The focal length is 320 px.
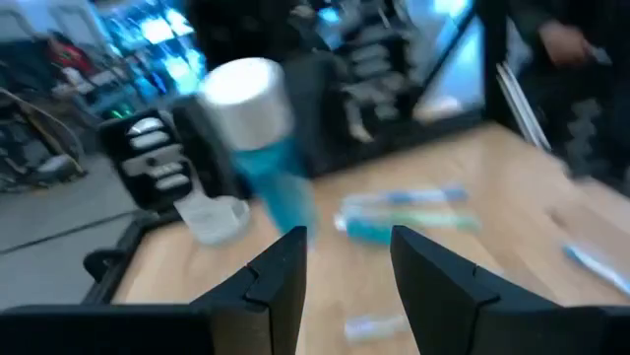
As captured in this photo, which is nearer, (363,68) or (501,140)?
(363,68)

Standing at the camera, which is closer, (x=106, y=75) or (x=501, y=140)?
(x=501, y=140)

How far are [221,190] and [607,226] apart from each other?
424 millimetres

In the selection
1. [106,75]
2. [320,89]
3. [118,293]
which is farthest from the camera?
[106,75]

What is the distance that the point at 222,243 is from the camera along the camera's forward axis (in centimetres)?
52.9

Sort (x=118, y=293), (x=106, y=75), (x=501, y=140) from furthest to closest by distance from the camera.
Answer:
(x=106, y=75) > (x=501, y=140) > (x=118, y=293)

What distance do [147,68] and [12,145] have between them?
5.581 feet

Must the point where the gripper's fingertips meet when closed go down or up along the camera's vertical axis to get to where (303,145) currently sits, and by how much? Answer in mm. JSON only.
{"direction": "up", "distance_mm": 33}

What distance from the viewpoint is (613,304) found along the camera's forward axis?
0.960 feet

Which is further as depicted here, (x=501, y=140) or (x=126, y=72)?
(x=126, y=72)

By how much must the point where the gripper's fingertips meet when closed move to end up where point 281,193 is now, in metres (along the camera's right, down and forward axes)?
(-0.024, -0.014, 0.014)

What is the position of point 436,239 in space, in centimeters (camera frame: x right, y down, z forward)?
(15.5, 7.6, 41.4)

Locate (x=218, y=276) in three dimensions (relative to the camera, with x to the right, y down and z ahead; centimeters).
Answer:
(-14.8, 14.2, 47.2)

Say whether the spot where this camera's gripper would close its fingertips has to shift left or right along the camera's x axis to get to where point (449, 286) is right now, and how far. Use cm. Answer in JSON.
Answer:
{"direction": "right", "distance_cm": 1.8}

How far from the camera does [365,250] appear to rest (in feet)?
1.417

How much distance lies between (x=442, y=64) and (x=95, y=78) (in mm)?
4605

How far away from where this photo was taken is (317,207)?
542 millimetres

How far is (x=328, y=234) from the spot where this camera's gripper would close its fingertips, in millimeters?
376

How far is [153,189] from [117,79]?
4.727m

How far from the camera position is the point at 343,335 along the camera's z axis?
0.343 m

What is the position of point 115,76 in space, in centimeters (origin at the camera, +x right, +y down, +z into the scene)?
(-256.9, -132.4, 401.6)

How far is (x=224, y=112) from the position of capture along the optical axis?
0.317 ft

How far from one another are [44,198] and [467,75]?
165.48 inches

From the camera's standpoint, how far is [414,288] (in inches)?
3.33

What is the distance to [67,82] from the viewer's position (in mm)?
3735

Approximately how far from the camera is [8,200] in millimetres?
3558

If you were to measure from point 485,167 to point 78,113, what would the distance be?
14.588 ft
